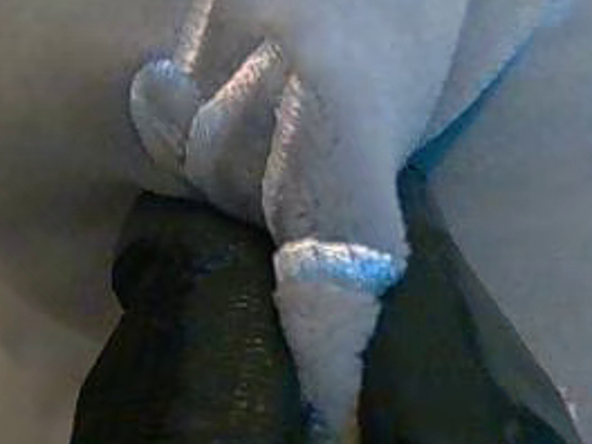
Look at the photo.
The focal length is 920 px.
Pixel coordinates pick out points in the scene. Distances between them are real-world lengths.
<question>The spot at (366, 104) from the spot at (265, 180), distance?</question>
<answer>1.0 centimeters</answer>
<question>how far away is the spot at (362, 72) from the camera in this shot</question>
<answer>7.6 centimeters</answer>
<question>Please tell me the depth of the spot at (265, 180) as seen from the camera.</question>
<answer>7.2 centimeters</answer>
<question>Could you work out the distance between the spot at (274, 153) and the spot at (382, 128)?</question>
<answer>0.9 centimeters</answer>
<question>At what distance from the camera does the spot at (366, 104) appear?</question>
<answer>7.4 centimeters</answer>
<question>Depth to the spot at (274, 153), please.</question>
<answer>7.2 centimeters</answer>
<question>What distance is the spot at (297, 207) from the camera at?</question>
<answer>7.0 centimeters</answer>
